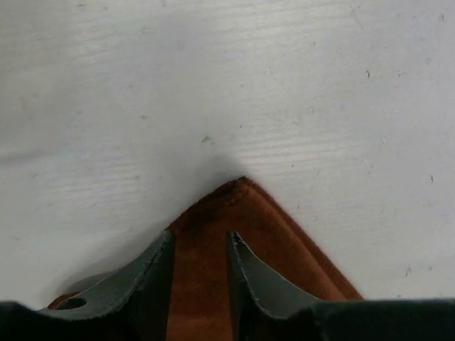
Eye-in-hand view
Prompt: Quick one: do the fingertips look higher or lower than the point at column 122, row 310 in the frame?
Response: Higher.

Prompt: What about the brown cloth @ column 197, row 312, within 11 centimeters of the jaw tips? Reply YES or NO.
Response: YES.

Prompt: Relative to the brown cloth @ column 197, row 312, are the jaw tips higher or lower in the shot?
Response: Higher.

